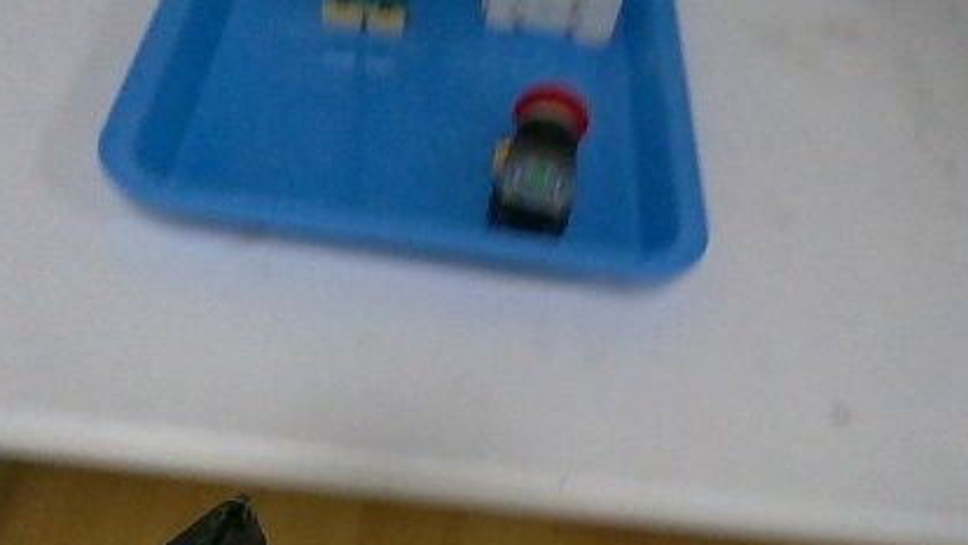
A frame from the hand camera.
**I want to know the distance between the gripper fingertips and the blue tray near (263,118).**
39.8 centimeters.

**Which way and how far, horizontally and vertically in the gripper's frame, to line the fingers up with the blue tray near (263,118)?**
14.3 centimeters to the left; 7.6 centimeters down.

